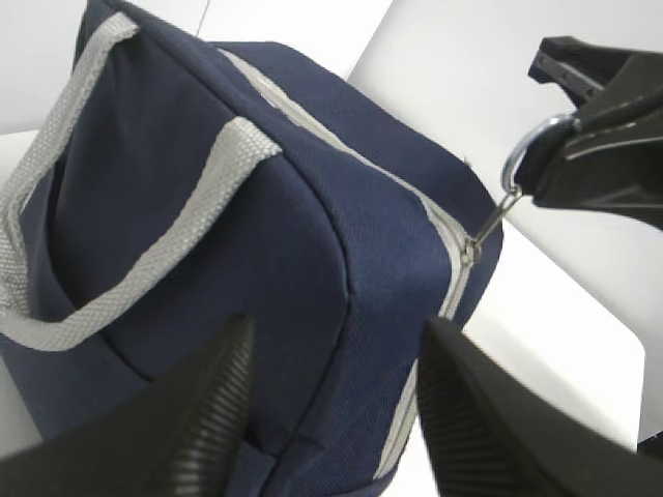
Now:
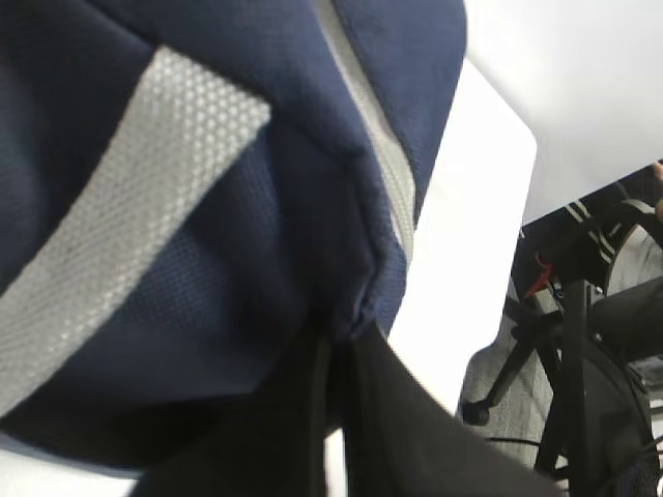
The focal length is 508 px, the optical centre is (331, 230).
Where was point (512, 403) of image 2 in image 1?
out of view
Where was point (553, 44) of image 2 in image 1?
[641, 253]
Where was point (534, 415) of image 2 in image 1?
out of view
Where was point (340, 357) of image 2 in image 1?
on the gripper
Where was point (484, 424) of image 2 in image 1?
out of view
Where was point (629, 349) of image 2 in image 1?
out of view
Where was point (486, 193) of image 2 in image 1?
[593, 399]
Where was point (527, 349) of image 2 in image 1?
out of view
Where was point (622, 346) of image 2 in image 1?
out of view
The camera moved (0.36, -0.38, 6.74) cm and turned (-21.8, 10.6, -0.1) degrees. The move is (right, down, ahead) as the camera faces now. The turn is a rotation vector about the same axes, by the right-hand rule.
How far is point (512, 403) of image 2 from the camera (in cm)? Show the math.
Match in image 1: out of view, so can't triangulate
Estimated depth ≈ 145.0 cm
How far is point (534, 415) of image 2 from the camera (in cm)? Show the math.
Match in image 1: out of view, so can't triangulate
Estimated depth ≈ 149.4 cm
